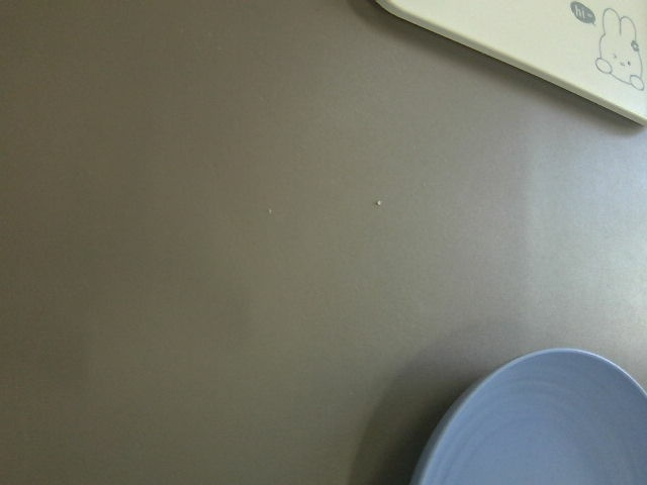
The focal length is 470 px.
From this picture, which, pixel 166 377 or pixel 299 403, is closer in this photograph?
pixel 166 377

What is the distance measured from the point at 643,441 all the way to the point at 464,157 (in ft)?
0.75

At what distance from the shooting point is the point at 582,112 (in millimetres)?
352

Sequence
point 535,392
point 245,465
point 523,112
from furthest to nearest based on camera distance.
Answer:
point 523,112
point 535,392
point 245,465

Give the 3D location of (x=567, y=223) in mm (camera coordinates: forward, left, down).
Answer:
(331, -172, -15)

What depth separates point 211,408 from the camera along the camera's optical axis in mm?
220

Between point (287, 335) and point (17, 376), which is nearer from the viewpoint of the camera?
point (17, 376)

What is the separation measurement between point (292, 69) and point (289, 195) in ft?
0.23

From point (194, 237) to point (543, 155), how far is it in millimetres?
247

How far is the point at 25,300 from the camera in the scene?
195 millimetres

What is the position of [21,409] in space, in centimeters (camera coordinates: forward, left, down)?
(19.0, 12.3, 6.7)

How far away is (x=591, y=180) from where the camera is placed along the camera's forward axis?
347 millimetres

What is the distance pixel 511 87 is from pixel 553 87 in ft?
0.14

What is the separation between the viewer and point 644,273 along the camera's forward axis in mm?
359

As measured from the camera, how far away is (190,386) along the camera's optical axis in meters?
0.22

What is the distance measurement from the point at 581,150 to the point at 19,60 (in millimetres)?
354

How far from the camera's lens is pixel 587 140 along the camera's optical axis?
1.149 ft

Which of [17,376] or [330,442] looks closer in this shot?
[17,376]

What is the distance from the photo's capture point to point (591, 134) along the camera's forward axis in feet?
1.16

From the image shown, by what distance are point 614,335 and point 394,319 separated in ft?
0.61

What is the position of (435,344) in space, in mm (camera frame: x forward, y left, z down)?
(274, -65, 58)

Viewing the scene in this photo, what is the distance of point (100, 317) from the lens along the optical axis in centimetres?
20.6

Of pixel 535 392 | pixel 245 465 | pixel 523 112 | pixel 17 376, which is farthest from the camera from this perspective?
pixel 523 112
